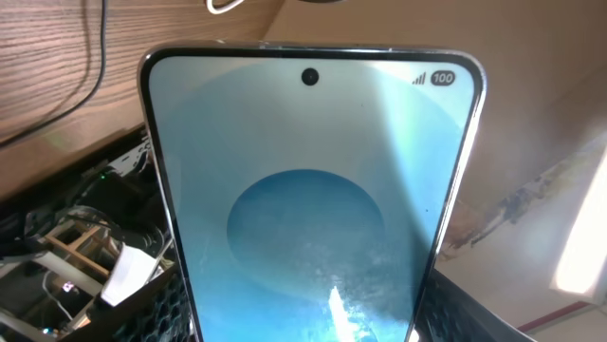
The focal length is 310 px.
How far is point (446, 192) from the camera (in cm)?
7.2
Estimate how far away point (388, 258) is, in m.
0.08
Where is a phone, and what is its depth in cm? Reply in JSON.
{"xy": [313, 138], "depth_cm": 6.7}
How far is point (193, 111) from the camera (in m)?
0.07
